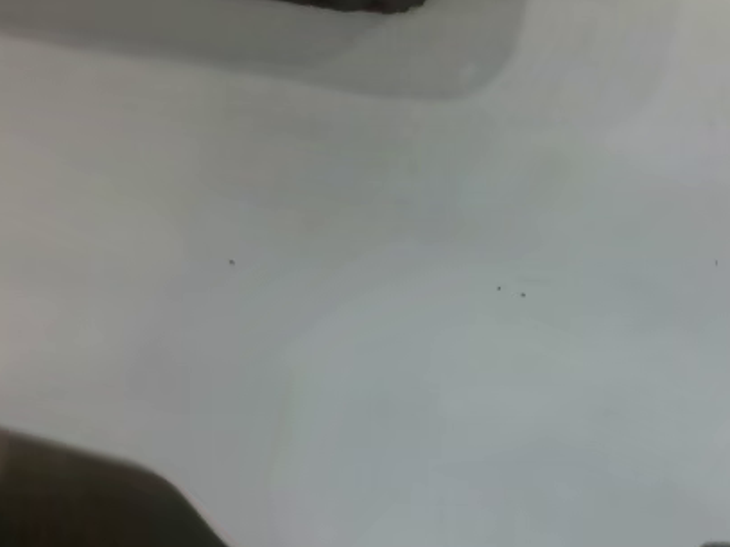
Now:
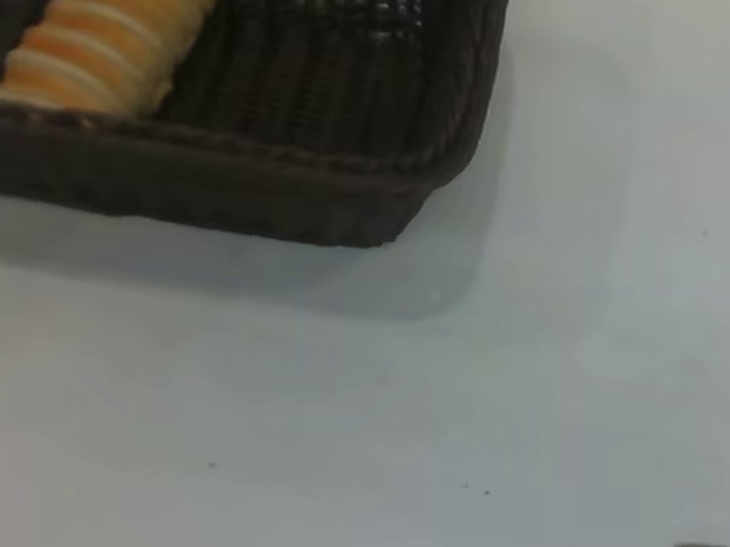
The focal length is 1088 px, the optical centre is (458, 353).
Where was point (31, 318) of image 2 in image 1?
[28, 94]
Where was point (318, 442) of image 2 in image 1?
[340, 237]
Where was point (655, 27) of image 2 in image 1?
out of view
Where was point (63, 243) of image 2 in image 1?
[57, 6]
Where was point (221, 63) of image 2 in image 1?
out of view
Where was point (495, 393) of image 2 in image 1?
[532, 185]
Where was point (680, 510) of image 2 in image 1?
[727, 314]
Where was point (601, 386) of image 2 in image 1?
[649, 177]
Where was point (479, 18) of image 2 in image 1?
out of view
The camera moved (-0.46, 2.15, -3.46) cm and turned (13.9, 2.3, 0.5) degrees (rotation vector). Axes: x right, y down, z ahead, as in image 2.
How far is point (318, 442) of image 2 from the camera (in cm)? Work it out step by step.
Same point in image 1: (340, 237)
Lens distortion: small
Corrected for the turn = (340, 237) rotated by (-13.9, -2.3, -0.5) degrees = (295, 504)
Shift in y = 504 - 442 = 62 px
Pixels from centre = 504 - 353 = 151 px
Depth = (focal length * move down - pixels from centre * move ahead) / shift = (1088 * 2.15 - 151 * (-3.46)) / 62 = (2339.2 - (-522.46)) / 62 = 2861.66 / 62 = 46.2 cm
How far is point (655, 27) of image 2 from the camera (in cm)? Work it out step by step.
Same point in image 1: out of view, so can't triangulate
Depth by eye ≈ 59.0 cm
